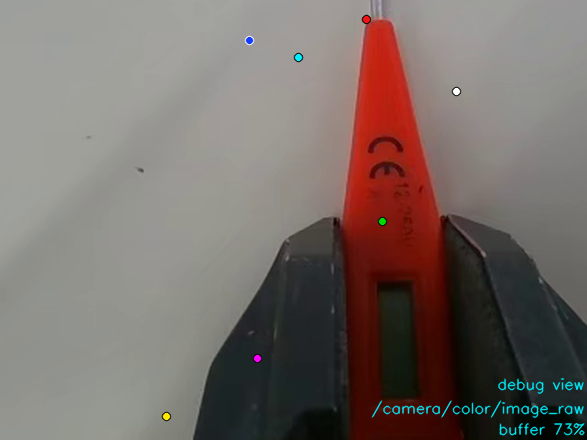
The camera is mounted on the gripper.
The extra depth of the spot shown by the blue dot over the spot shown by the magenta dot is 2 inches.
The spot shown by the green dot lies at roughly 3 inches from the camera.
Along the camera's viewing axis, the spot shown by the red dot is 5 inches out.
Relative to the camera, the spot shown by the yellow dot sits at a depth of 4 inches.
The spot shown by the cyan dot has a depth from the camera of 5 inches.
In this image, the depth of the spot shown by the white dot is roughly 4 inches.
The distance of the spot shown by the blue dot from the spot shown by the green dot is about 2 inches.
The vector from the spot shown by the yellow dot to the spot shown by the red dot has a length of 3 inches.
